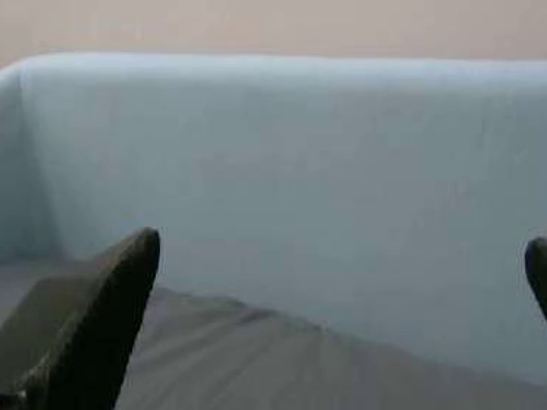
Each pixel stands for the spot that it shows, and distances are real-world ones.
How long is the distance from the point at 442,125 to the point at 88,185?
80.6 cm

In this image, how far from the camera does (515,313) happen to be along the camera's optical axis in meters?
0.717

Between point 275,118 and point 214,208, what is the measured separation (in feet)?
0.637

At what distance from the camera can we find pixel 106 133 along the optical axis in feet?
3.599

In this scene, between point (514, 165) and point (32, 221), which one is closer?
point (514, 165)

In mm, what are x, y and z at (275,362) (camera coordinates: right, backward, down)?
(5, -703, 178)

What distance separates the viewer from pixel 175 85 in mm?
996

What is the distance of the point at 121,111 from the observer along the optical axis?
1.070 meters

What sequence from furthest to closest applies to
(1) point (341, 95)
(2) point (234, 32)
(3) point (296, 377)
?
(2) point (234, 32) > (1) point (341, 95) > (3) point (296, 377)

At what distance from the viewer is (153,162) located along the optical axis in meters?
1.040

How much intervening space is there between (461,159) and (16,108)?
3.299ft

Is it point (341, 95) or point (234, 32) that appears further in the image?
point (234, 32)

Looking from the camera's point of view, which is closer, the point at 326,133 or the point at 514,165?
the point at 514,165

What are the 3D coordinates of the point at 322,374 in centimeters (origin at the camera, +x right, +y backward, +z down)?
(7.2, -67.4, 18.5)

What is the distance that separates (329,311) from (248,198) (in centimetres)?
22.9

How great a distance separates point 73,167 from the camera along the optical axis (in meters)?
1.158

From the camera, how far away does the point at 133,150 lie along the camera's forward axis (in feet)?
3.492

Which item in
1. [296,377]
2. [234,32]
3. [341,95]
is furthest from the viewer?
[234,32]

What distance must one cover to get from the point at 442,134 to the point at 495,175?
94 mm

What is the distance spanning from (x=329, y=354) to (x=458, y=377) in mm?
195

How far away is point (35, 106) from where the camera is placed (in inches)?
46.80

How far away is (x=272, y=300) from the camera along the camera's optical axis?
3.040 ft

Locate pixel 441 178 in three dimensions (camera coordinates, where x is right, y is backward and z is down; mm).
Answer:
(275, -758, -33)
